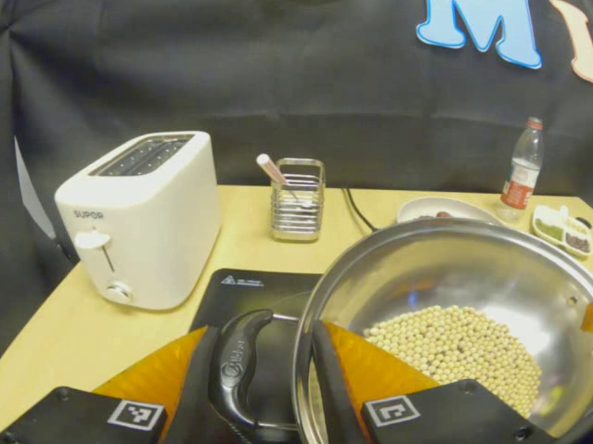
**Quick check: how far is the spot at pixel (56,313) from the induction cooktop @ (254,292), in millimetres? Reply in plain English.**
approx 260 millimeters

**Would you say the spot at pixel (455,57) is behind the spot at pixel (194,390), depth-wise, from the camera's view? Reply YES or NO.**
YES

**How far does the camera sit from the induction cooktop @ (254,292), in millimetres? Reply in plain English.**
287 millimeters from the camera.

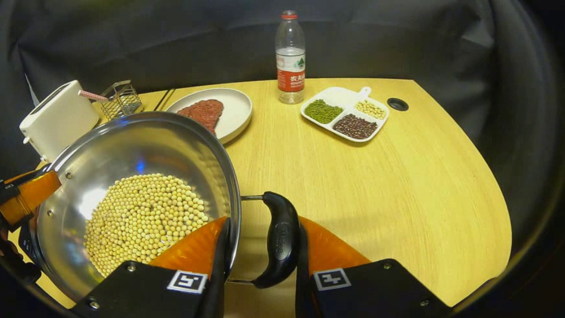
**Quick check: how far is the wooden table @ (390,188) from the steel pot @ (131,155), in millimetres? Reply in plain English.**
approx 373 millimeters

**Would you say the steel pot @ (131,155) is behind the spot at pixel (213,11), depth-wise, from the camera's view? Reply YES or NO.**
NO

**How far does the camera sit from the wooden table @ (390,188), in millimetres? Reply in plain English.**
289 millimeters from the camera.

